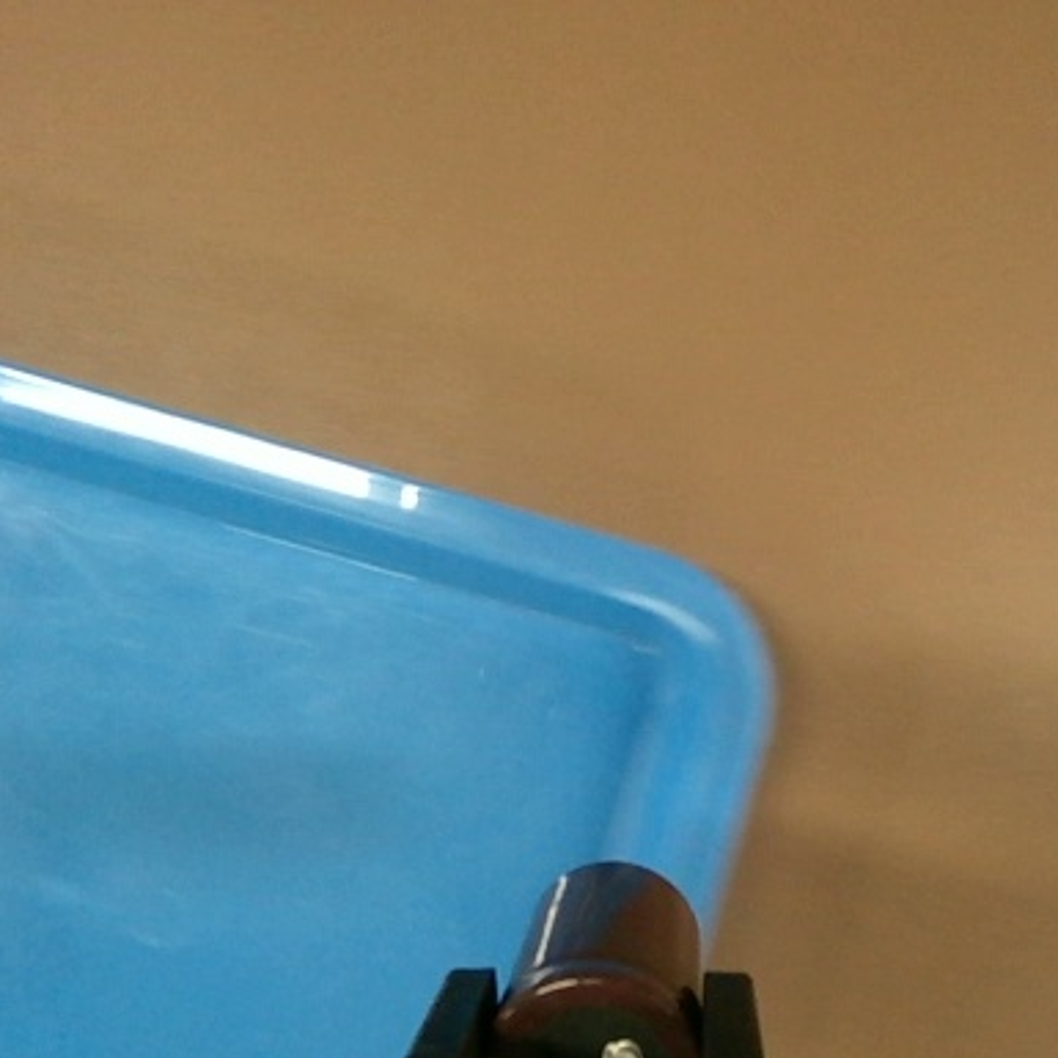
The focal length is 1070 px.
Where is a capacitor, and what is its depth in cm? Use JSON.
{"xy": [594, 1056], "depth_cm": 13.8}
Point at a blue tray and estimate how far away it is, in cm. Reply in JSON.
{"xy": [193, 735], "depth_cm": 28.6}
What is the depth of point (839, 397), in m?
0.29
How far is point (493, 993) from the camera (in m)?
0.16
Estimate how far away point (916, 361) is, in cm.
29.2
